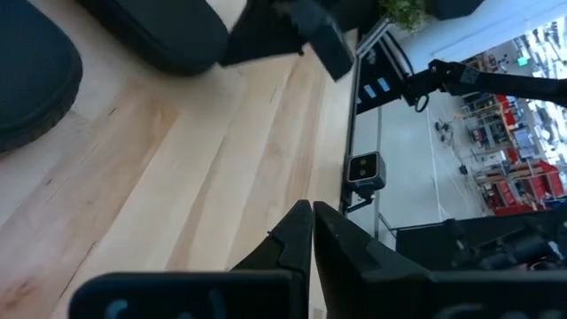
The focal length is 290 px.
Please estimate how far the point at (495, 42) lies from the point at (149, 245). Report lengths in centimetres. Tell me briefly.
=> The distance of the point at (495, 42) from the point at (149, 245) is about 435.4 cm.
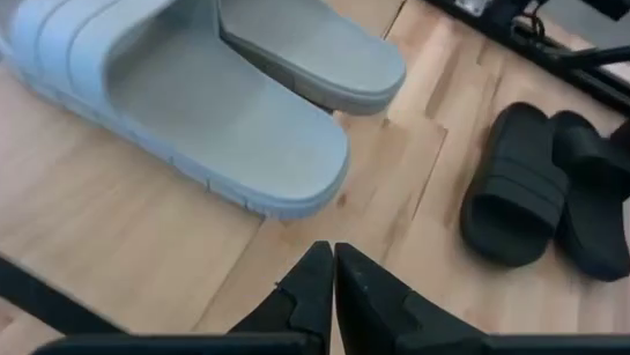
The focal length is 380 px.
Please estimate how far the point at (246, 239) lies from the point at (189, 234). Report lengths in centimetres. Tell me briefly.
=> The distance of the point at (246, 239) from the point at (189, 234) is about 3.8 cm.
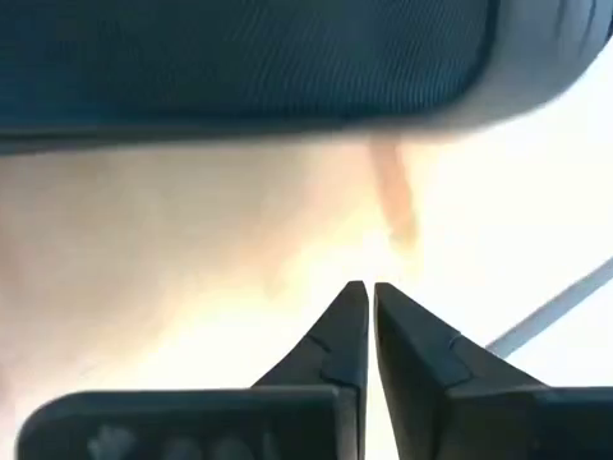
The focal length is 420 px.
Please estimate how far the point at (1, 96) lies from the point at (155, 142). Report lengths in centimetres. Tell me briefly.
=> The distance of the point at (1, 96) from the point at (155, 142) is about 3.1 cm.
